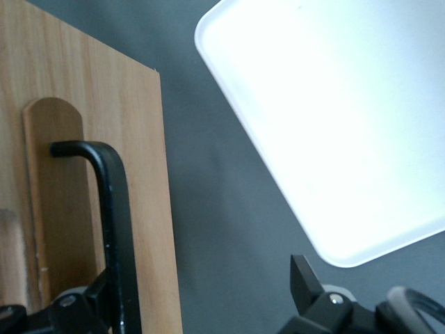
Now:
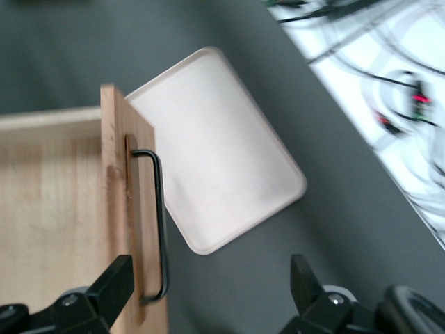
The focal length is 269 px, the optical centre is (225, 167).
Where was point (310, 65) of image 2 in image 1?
out of view
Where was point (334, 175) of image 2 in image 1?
out of view
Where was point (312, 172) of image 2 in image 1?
out of view
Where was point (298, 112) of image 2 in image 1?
out of view
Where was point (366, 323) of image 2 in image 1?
on the gripper
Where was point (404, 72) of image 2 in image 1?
out of view
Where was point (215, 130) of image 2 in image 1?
[379, 52]
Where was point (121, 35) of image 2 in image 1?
out of view
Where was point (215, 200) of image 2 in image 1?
[368, 180]
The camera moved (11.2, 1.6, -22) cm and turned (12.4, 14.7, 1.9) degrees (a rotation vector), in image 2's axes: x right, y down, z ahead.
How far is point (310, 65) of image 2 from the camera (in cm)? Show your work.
Match in image 1: out of view, so can't triangulate
Estimated depth: about 60.2 cm
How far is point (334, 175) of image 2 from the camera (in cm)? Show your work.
Match in image 1: out of view, so can't triangulate
Estimated depth: about 56.2 cm
